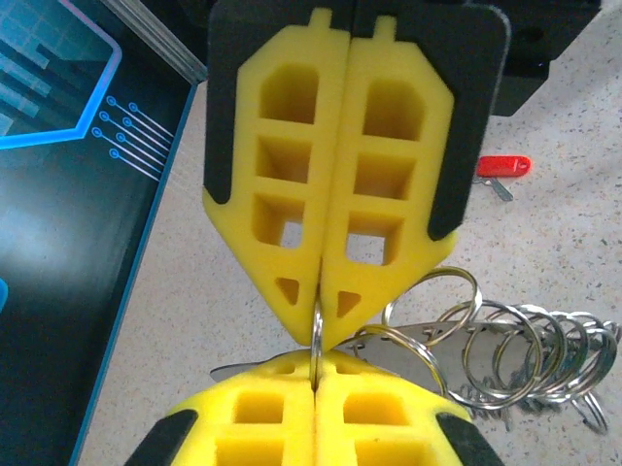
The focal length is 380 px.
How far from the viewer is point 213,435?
57mm

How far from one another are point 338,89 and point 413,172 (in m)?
0.020

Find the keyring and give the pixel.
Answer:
(318,335)

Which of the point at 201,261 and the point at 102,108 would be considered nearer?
the point at 201,261

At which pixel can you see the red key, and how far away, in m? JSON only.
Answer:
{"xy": [504, 168], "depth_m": 0.340}

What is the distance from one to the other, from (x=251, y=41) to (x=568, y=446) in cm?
30.2

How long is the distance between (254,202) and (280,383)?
1.41 inches

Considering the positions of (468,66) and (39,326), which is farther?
(39,326)

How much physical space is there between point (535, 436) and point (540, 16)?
0.270 meters

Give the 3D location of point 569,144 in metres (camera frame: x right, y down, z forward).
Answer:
(0.222, -0.076, 0.323)

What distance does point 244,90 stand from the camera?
7.0 centimetres

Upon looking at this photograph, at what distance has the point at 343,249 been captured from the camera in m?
0.074

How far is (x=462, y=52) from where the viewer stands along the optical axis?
0.206 ft

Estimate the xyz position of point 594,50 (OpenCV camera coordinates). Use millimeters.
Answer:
(262, -168, 346)

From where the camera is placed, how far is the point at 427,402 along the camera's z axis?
2.60 inches

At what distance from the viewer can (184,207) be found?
0.626m

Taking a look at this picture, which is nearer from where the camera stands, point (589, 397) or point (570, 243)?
point (589, 397)

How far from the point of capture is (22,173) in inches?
21.49

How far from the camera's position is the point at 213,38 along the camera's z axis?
0.225ft
